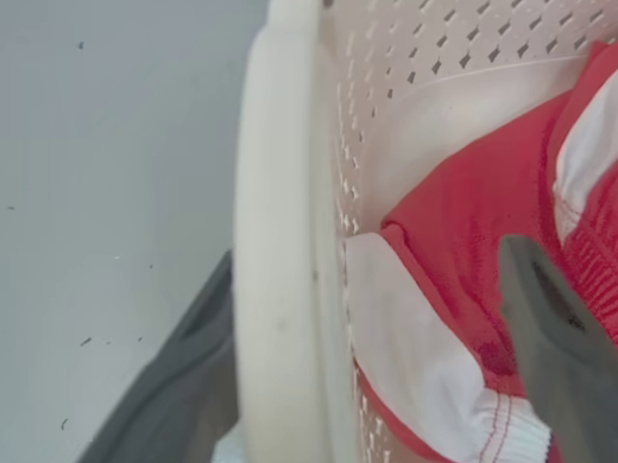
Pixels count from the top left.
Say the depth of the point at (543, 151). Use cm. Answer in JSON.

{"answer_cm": 18.6}

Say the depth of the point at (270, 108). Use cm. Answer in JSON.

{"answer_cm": 7.4}

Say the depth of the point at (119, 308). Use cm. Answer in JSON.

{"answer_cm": 26.0}

